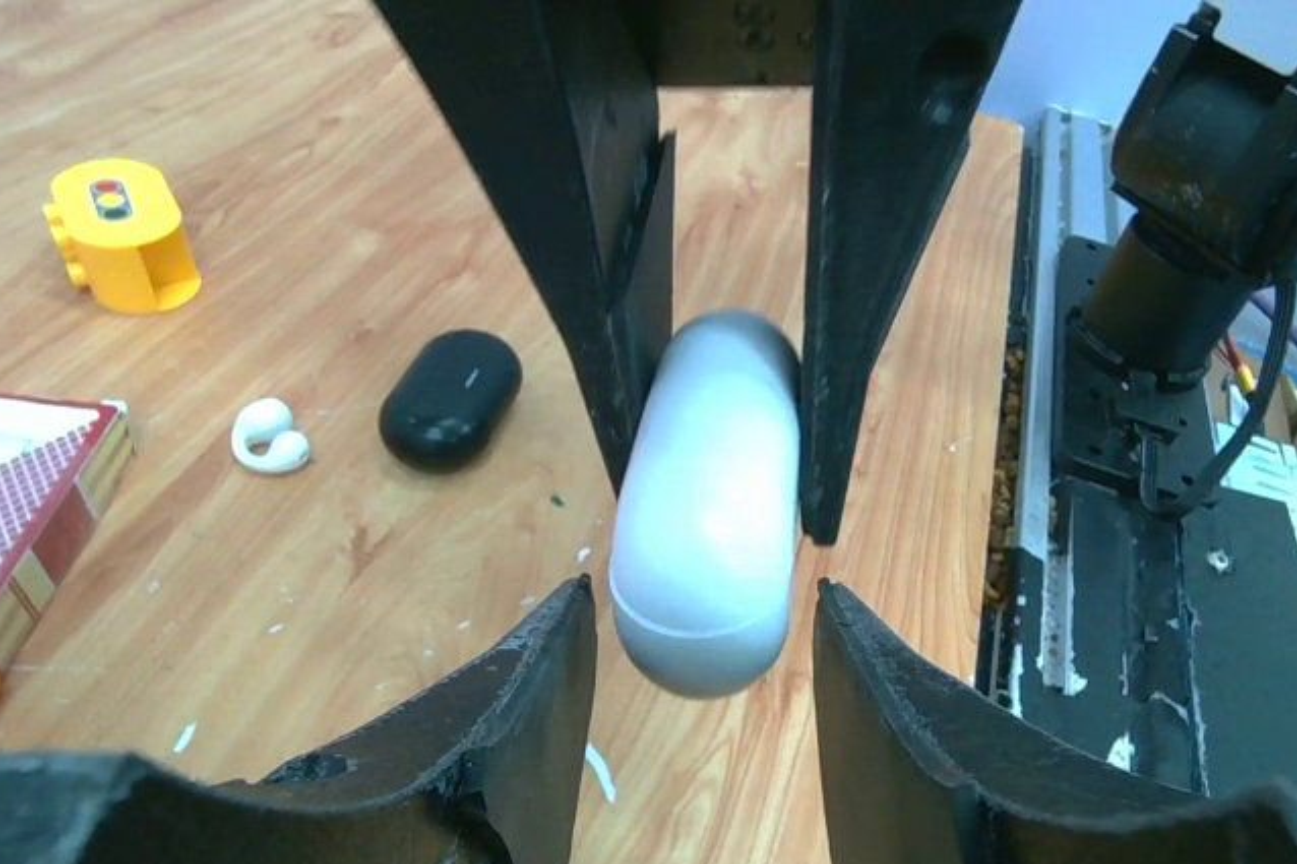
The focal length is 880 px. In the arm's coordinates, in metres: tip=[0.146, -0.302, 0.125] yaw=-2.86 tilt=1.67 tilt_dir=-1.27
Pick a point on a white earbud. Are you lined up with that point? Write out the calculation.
White earbud: pixel (265, 417)
Going straight down, the gripper lands at: (707, 598)
Error right in the picture ≈ -0.140 m
Error up in the picture ≈ 0.135 m
Picture right, in the arm's axes = (cos(yaw), sin(yaw)) = (cos(-2.86), sin(-2.86)) = (-0.961, -0.278)
Picture up, in the arm's axes = (-sin(yaw), cos(yaw)) = (0.278, -0.961)
Move = error right * picture right + error up * picture up = -0.140 * (-0.961, -0.278) + 0.135 * (0.278, -0.961) = (0.172, -0.091) m
Goal = tip + move = (0.146, -0.302) + (0.172, -0.091) = (0.318, -0.393) m
Distance to move = sqrt(0.172^2 + (-0.091)^2) = 0.195 m
Lined up (within 0.02 m)? 0.195 >= 0.02, so no
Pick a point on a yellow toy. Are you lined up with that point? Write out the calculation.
Yellow toy: pixel (114, 218)
Going straight down, the gripper lands at: (707, 598)
Error right in the picture ≈ -0.216 m
Error up in the picture ≈ 0.210 m
Picture right, in the arm's axes = (cos(yaw), sin(yaw)) = (cos(-2.86), sin(-2.86)) = (-0.961, -0.278)
Picture up, in the arm's axes = (-sin(yaw), cos(yaw)) = (0.278, -0.961)
Move = error right * picture right + error up * picture up = -0.216 * (-0.961, -0.278) + 0.210 * (0.278, -0.961) = (0.266, -0.142) m
Goal = tip + move = (0.146, -0.302) + (0.266, -0.142) = (0.412, -0.444) m
Distance to move = sqrt(0.266^2 + (-0.142)^2) = 0.302 m
Lined up (within 0.02 m)? 0.302 >= 0.02, so no
